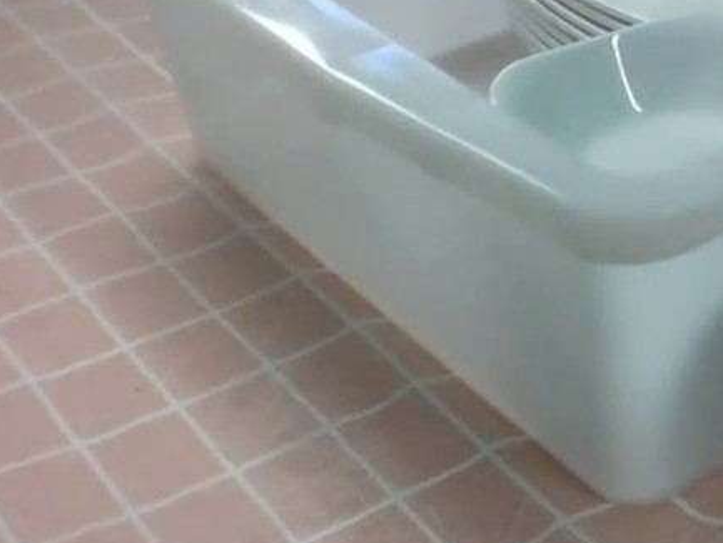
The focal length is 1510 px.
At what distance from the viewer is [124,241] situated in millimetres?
675

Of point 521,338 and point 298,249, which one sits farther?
point 298,249

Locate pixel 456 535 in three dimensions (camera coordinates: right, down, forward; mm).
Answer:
(31, 89, 505)

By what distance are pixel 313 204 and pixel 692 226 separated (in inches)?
9.21

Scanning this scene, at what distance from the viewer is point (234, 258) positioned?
2.153 feet

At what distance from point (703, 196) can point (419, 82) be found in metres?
0.10

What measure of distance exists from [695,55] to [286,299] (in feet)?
0.62

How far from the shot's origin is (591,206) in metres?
0.41

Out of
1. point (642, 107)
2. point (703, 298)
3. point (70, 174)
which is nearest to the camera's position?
point (703, 298)

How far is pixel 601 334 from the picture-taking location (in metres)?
0.46

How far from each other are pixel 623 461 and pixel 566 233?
0.11 meters

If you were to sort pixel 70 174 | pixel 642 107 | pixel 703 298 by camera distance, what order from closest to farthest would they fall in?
pixel 703 298, pixel 642 107, pixel 70 174

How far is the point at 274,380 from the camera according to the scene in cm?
58.5

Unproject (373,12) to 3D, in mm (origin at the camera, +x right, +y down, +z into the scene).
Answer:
(7, -131, 791)

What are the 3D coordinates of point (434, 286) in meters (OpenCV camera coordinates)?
(0.026, 0.005, 0.547)

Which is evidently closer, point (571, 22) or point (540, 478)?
point (540, 478)

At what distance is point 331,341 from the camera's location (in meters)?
0.60

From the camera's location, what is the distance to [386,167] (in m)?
0.53

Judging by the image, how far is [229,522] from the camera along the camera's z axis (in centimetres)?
52.3

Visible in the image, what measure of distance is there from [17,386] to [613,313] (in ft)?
0.84

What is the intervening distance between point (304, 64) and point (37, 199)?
240 millimetres

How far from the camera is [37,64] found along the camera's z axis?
0.82m
